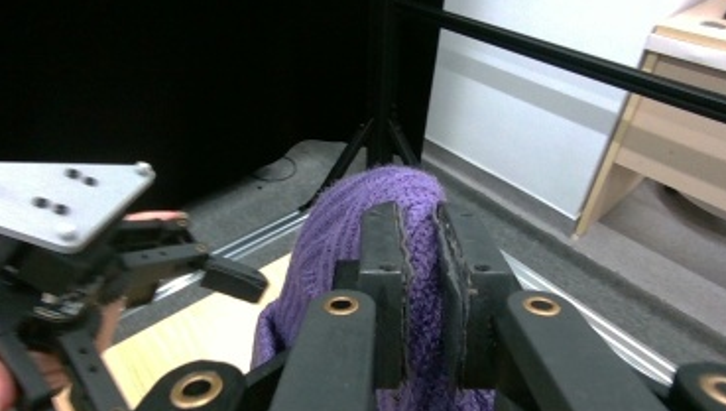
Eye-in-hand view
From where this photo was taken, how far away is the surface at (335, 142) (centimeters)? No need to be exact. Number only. 191
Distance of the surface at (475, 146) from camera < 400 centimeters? Yes
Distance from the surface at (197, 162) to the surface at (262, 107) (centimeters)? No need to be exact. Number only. 30
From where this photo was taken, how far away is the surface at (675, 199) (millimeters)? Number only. 1652
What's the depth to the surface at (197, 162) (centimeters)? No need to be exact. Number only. 152
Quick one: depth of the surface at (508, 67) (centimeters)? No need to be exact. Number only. 143
